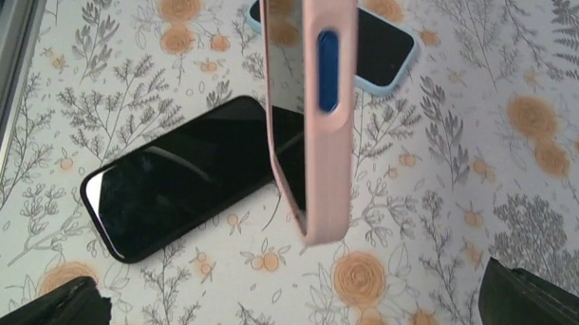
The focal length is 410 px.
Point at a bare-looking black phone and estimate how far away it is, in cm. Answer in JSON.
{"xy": [151, 195], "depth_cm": 29.8}
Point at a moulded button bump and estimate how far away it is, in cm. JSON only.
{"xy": [326, 39], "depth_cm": 8.8}
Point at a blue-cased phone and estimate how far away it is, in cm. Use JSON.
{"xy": [385, 40], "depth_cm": 37.3}
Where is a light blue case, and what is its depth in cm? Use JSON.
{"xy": [380, 91], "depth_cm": 35.4}
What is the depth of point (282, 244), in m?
0.30
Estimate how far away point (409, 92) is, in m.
0.37
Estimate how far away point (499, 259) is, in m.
0.31
